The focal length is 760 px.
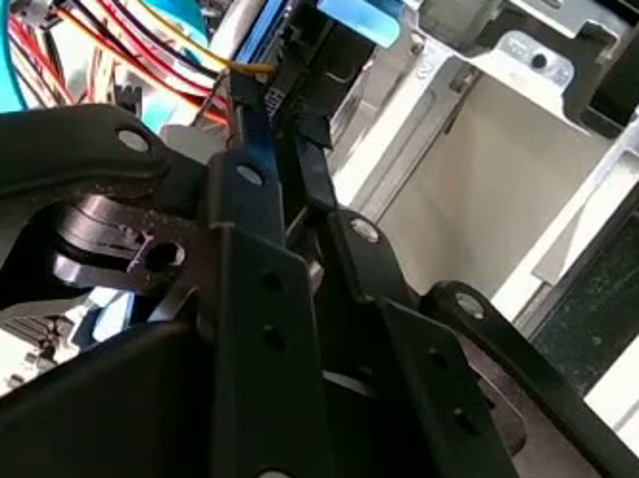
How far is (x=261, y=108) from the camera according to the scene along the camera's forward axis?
0.476ft

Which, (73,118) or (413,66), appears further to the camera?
(413,66)

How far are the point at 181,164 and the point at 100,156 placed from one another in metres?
0.021

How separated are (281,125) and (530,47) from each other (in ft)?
0.174

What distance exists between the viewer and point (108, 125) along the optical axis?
108 mm

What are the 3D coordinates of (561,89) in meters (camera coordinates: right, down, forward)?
(0.049, -0.031, 0.163)

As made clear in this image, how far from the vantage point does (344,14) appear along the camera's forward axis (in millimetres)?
150

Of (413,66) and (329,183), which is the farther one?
(413,66)

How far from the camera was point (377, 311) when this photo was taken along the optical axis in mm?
105

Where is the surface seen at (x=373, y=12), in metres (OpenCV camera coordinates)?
(0.010, -0.045, 0.149)

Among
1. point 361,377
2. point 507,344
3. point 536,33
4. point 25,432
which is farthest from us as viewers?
point 536,33

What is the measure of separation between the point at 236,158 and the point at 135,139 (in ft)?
0.062

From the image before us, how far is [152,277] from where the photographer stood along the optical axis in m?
0.111

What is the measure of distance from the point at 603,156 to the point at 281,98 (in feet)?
0.218

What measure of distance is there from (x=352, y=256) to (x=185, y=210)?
0.027 metres

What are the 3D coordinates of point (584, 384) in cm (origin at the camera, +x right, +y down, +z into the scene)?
(5.5, 3.1, 17.2)

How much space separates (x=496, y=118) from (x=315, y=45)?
123 mm

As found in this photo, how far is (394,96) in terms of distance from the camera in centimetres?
16.7

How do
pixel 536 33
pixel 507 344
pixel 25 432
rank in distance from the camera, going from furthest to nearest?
pixel 536 33 → pixel 507 344 → pixel 25 432

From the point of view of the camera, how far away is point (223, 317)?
8.4 centimetres

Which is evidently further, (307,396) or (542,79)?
(542,79)

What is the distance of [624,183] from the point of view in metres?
0.160

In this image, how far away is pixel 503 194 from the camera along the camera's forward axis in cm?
22.5
